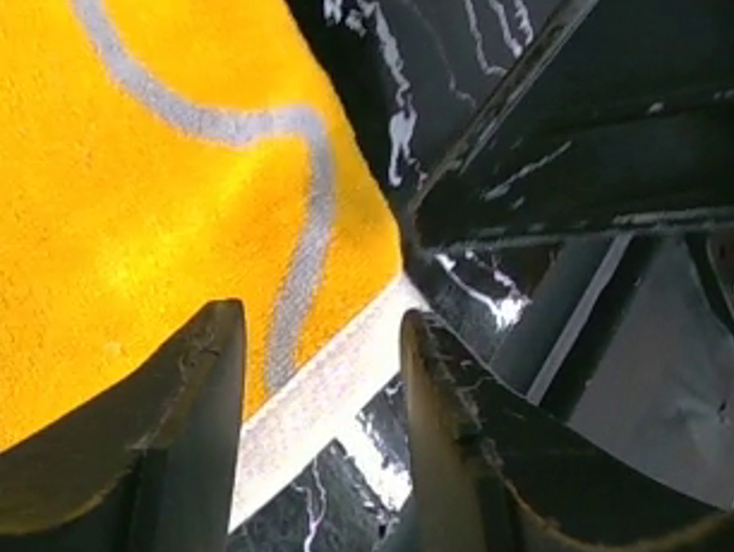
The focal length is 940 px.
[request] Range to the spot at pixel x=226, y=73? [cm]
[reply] It's roughly 20.6 cm from the lens.
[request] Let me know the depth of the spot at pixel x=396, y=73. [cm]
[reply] Close to 26.3 cm.
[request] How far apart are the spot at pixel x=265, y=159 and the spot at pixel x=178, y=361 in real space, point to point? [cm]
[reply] About 10.3 cm, straight-line.
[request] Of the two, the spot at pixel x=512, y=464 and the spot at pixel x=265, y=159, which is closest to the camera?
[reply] Closer: the spot at pixel x=512, y=464
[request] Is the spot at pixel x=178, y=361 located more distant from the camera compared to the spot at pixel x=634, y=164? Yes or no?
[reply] No
